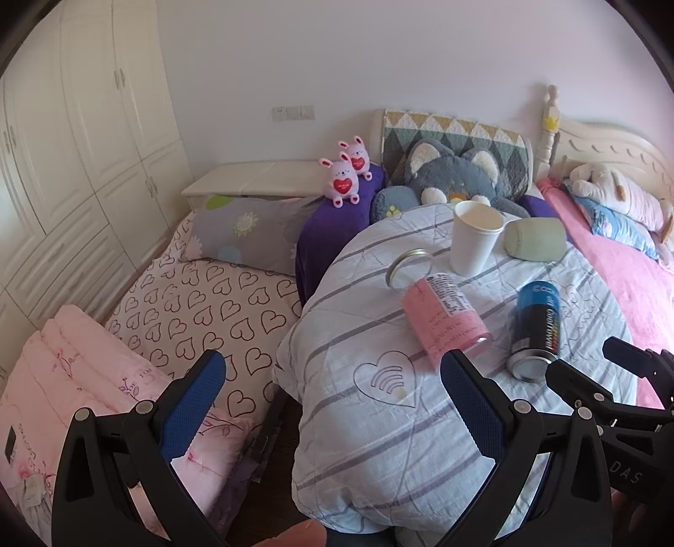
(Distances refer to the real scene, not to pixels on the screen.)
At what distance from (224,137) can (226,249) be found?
3.003ft

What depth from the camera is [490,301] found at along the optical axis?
30.4cm

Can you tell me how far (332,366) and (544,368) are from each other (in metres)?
0.231

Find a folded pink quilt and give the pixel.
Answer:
(84, 378)

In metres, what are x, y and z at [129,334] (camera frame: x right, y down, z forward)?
(-0.843, 0.242, 0.824)

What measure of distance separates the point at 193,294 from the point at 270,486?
0.797m

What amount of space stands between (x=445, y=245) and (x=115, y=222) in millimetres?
1732

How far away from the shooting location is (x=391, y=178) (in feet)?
3.357

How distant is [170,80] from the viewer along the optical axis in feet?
3.819

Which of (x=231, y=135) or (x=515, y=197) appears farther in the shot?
(x=231, y=135)

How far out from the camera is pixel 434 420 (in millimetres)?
208

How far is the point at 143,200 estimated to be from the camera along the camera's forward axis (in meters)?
1.345

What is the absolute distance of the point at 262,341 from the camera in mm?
787

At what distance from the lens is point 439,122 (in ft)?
2.979

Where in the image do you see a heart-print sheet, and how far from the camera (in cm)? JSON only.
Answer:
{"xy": [202, 303], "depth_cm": 92.0}

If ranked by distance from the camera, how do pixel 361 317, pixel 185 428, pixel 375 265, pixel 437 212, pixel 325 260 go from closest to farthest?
pixel 185 428 → pixel 361 317 → pixel 375 265 → pixel 437 212 → pixel 325 260

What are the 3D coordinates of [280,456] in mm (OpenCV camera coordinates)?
(-178, 631, 739)

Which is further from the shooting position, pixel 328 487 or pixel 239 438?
pixel 239 438

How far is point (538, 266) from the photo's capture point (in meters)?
0.341
